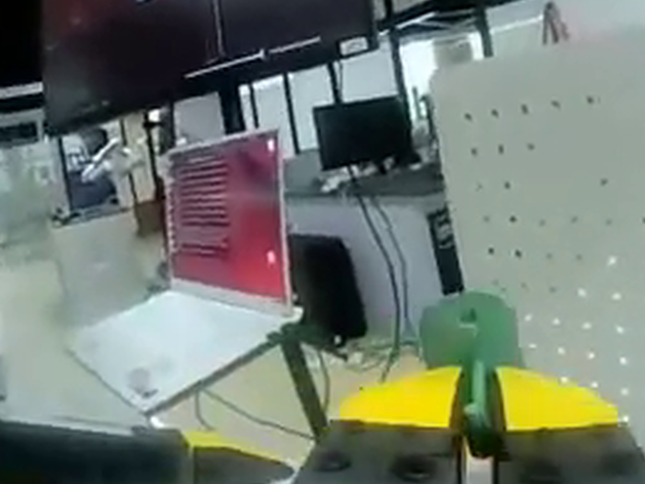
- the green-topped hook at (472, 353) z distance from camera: 12 centimetres
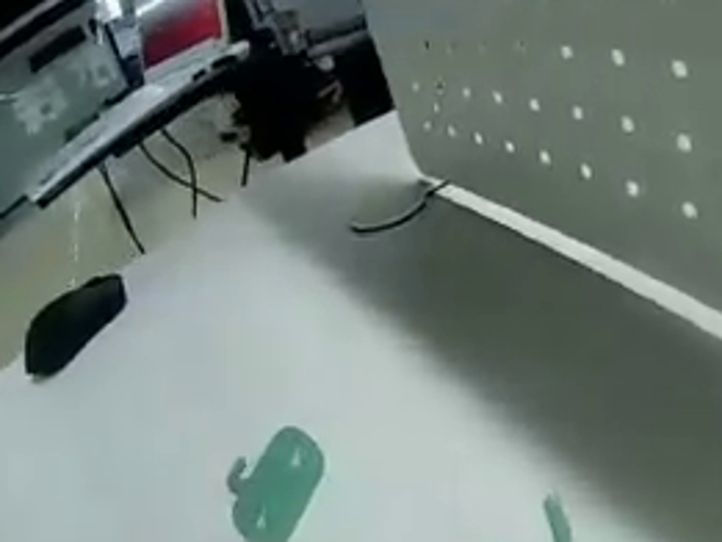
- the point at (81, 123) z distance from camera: 567 centimetres
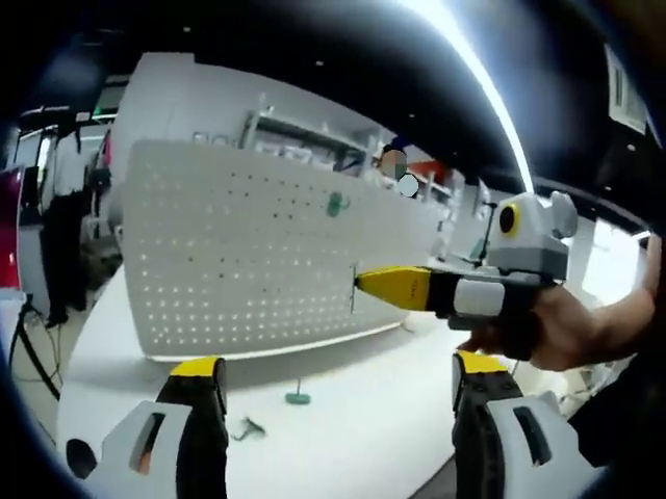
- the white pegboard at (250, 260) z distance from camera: 33 centimetres
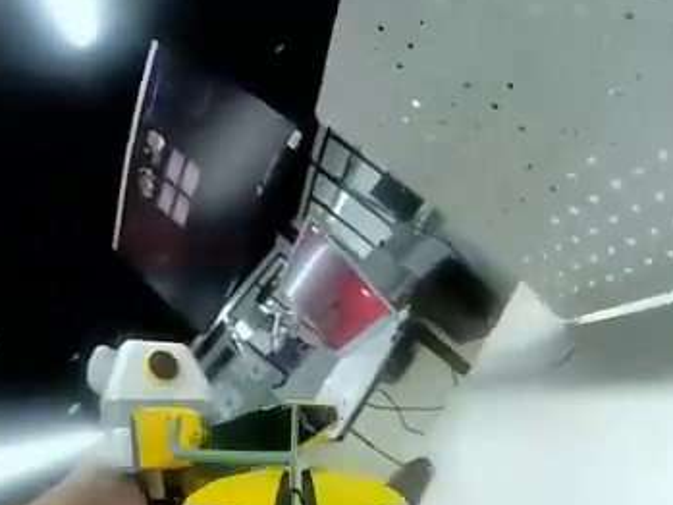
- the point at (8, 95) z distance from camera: 154 centimetres
